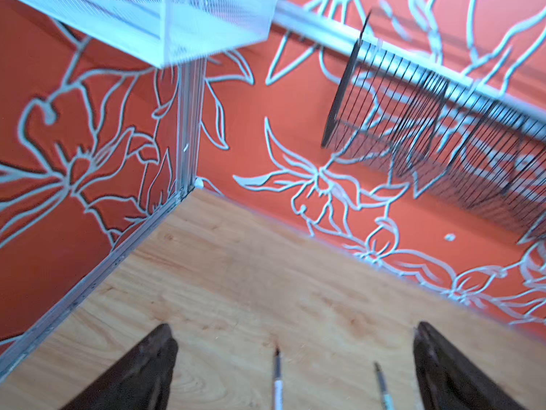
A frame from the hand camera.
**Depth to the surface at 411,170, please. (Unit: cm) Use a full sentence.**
The range from the camera to the surface at 411,170 is 47.0 cm.

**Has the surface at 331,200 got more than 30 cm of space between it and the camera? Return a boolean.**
True

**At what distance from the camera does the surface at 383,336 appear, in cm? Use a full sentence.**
The surface at 383,336 lies at roughly 46.6 cm from the camera.

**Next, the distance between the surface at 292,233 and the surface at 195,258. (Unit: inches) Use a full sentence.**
The estimated distance from the surface at 195,258 to the surface at 292,233 is 9.1 in.

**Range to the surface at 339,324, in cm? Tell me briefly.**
The surface at 339,324 is at a depth of 46.0 cm.

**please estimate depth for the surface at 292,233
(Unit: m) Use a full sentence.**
From where the picture was taken, the surface at 292,233 is about 0.601 m away.

